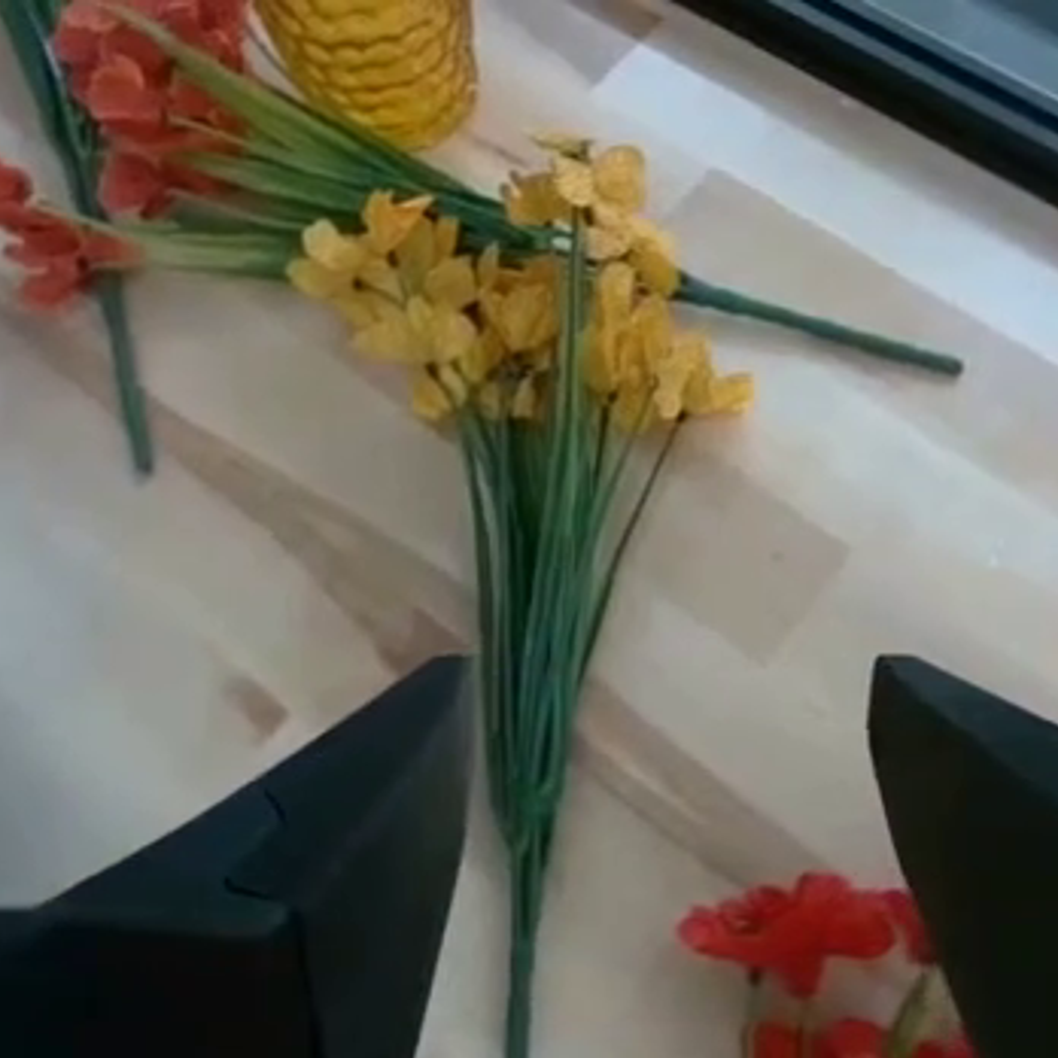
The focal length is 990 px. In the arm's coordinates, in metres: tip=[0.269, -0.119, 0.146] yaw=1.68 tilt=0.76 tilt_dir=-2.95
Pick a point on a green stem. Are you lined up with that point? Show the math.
Green stem: at (700, 293)
Spot straight below the gripper: (690, 843)
Error right in the picture ≈ 0.008 m
Error up in the picture ≈ 0.163 m
Picture right, in the arm's axes = (cos(yaw), sin(yaw)) = (cos(1.68), sin(1.68)) = (-0.109, 0.994)
Picture up, in the arm's axes = (-sin(yaw), cos(yaw)) = (-0.994, -0.109)
Move = error right * picture right + error up * picture up = 0.008 * (-0.109, 0.994) + 0.163 * (-0.994, -0.109) = (-0.163, -0.010) m
Target = tip + move = (0.269, -0.119) + (-0.163, -0.010) = (0.106, -0.129) m
Length of the move = sqrt((-0.163)^2 + (-0.010)^2) = 0.163 m
Lined up (within 0.02 m)? 0.163 >= 0.02, so no
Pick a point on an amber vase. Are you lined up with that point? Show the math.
Amber vase: at (375, 56)
Spot straight below the gripper: (690, 843)
Error right in the picture ≈ -0.088 m
Error up in the picture ≈ 0.223 m
Picture right, in the arm's axes = (cos(yaw), sin(yaw)) = (cos(1.68), sin(1.68)) = (-0.109, 0.994)
Picture up, in the arm's axes = (-sin(yaw), cos(yaw)) = (-0.994, -0.109)
Move = error right * picture right + error up * picture up = -0.088 * (-0.109, 0.994) + 0.223 * (-0.994, -0.109) = (-0.212, -0.112) m
Target = tip + move = (0.269, -0.119) + (-0.212, -0.112) = (0.057, -0.231) m
Length of the move = sqrt((-0.212)^2 + (-0.112)^2) = 0.240 m
Lined up (within 0.02 m)? 0.240 >= 0.02, so no
